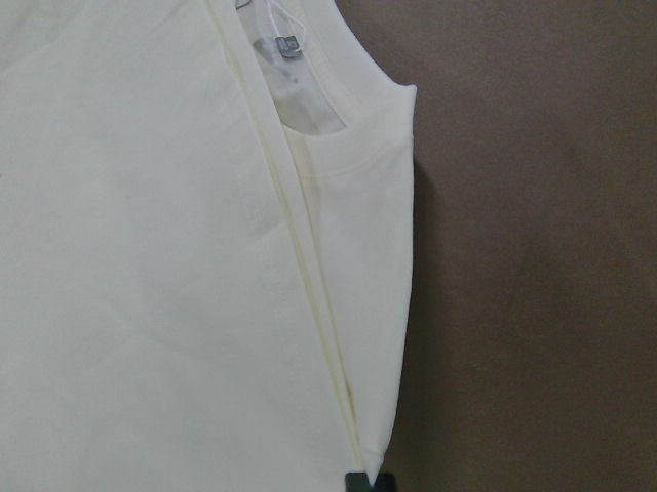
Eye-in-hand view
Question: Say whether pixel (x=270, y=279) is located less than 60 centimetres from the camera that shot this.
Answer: yes

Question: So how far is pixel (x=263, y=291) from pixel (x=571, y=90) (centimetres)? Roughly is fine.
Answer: Close to 18 centimetres.

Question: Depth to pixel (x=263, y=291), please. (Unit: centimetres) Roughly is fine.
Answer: 25 centimetres or so.

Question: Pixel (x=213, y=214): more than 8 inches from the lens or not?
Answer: yes

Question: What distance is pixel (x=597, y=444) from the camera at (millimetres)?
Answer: The camera is 195 millimetres from pixel (x=597, y=444).

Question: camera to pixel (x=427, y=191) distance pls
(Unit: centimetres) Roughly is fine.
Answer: 23 centimetres, roughly.

